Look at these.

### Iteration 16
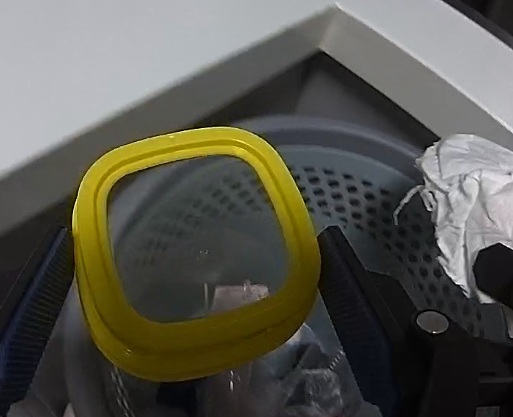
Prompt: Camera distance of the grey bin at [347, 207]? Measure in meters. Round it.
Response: 0.33


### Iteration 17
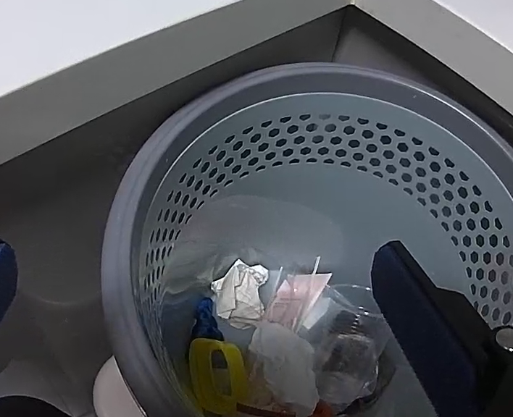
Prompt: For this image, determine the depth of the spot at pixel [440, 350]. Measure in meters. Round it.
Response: 0.08

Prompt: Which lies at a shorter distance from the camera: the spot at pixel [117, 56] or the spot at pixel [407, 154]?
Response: spot at pixel [117, 56]

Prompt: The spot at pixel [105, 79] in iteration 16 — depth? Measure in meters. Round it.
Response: 0.18

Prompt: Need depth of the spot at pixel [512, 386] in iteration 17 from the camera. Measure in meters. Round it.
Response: 0.06

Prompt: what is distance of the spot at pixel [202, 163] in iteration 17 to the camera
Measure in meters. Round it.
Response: 0.28

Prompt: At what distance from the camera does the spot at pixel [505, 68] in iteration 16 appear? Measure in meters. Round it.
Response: 0.25

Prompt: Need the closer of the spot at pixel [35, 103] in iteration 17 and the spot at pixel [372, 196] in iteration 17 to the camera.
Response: spot at pixel [35, 103] in iteration 17

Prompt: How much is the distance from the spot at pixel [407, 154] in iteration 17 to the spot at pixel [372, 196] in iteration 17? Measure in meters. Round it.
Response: 0.05

